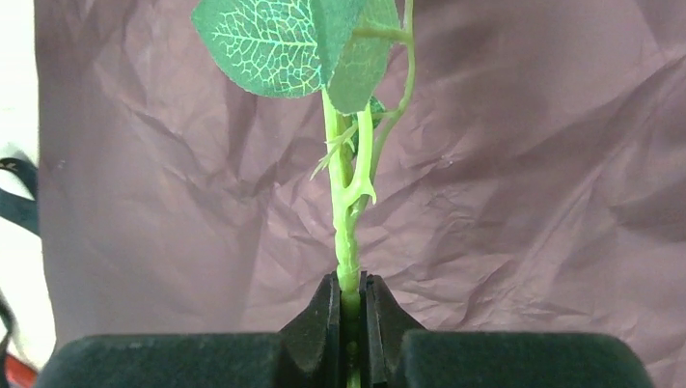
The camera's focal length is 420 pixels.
Depth reading at the paper at (x=572, y=147)? Measure in inches.
Answer: 5.8
The point at (x=497, y=157) and the paper at (x=572, y=147): distance? Measure in inches.
Answer: 1.0
Is the point at (x=497, y=157) in front of the point at (x=131, y=180), as seen from the camera? Write 1 for yes and 0 for no.
Answer: 1
What's the range from the camera to the point at (x=261, y=62)? Measure in inches.
Answer: 4.1
What is the depth value of the point at (x=154, y=276)? Measure in inches.
Answer: 10.8
I'm wondering how far the point at (x=154, y=276) is from the point at (x=131, y=180). Measure in inches.
Answer: 2.8
